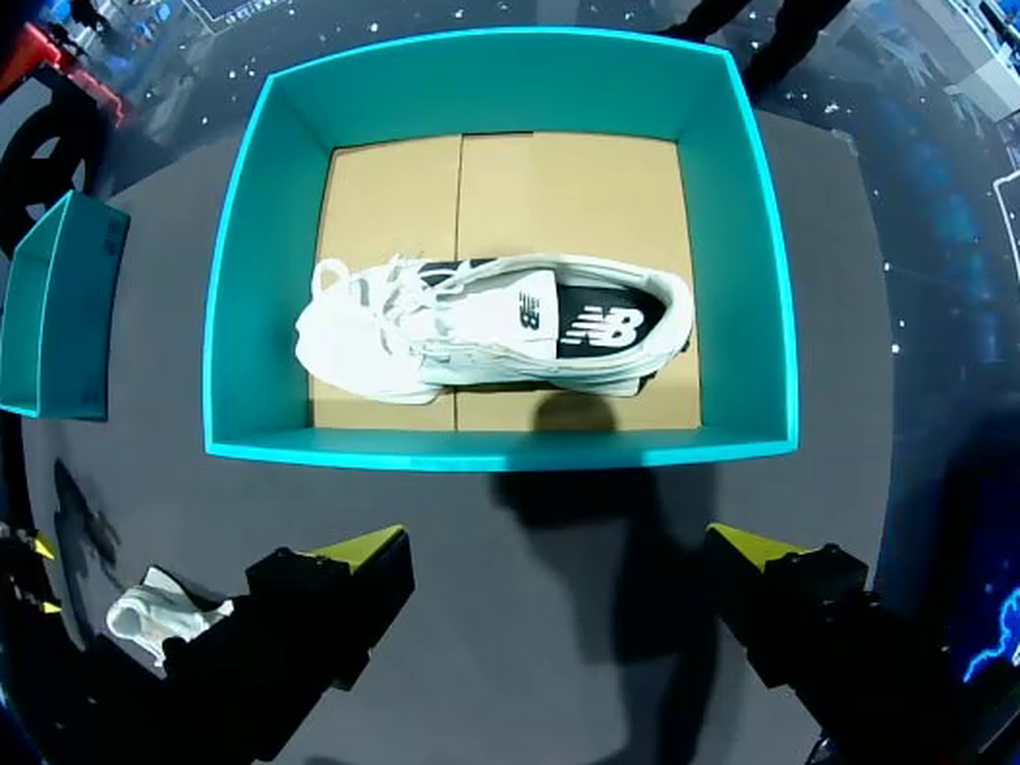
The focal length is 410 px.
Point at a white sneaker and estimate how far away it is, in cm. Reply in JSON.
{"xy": [400, 329], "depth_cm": 23.7}
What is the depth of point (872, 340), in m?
0.368
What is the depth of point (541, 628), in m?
0.337
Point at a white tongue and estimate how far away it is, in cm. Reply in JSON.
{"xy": [507, 310], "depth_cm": 24.0}
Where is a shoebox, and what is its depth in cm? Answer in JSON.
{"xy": [481, 143], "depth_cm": 33.9}
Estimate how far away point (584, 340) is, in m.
0.291
